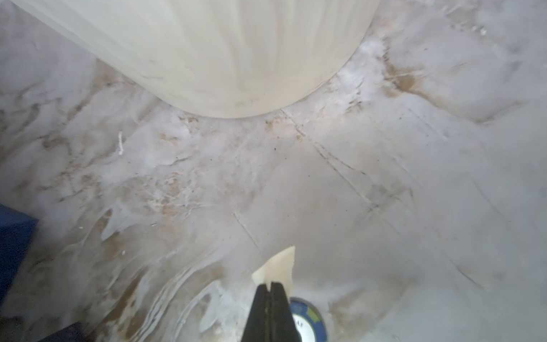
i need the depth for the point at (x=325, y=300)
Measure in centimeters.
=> 15.2
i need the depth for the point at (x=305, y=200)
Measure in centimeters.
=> 16.2
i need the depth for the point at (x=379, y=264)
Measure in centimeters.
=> 15.2
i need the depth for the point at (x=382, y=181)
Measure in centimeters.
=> 15.8
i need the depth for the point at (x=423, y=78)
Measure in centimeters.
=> 16.5
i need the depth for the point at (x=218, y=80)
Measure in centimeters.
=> 11.6
